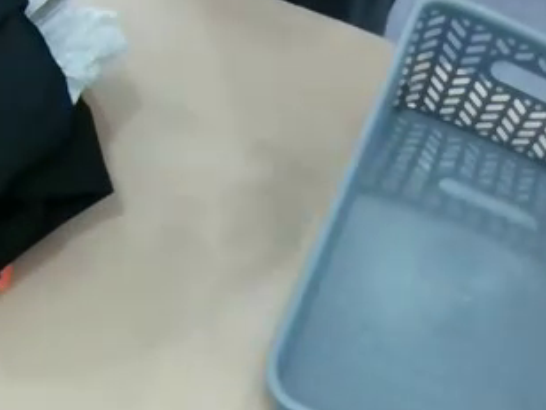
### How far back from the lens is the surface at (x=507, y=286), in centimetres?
It's roughly 46.4 centimetres from the lens.

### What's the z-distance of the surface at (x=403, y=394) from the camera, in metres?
0.423 metres from the camera.

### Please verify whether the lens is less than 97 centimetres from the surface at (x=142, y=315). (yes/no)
Yes

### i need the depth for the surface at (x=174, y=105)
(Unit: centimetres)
The camera is 52.1 centimetres from the surface at (x=174, y=105).

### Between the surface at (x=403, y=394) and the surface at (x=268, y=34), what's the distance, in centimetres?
That's roughly 32.6 centimetres.

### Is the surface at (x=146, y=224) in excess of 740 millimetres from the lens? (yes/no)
No

